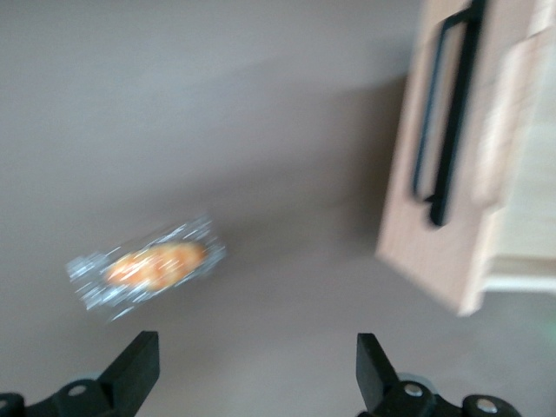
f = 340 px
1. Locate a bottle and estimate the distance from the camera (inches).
I can't see the bottle here.
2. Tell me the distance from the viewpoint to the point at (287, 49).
About 19.3 in.
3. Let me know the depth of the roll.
About 19.8 in.
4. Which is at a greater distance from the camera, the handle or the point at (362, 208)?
The point at (362, 208).
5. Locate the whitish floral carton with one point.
I don't see any whitish floral carton in this image.
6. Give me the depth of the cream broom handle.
I'd need a view that shows the cream broom handle, and this one doesn't.
